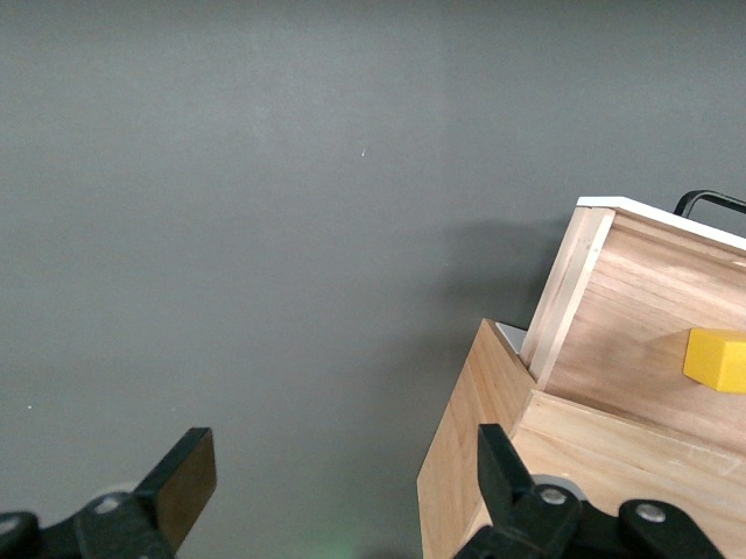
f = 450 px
Would the handle at (684, 206) remain out ahead of the end effector after it moves 500 millimeters forward? Format: JSON

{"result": false}

Is the small yellow block at (716, 352) located on the left relative to the gripper in this image? Format: JSON

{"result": false}

Which way is the handle at (684, 206) from the gripper, left or right? Format: JSON

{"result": "right"}

How far is the handle at (684, 206) from the tool's pointing line, up or down, in the wrist camera image, in millimetres? Format: JSON Positive means down.

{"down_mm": -111}

Measured only along the gripper's pointing direction, how far away from the fingertips is the small yellow block at (716, 352), in millimetres? Format: JSON

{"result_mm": 259}

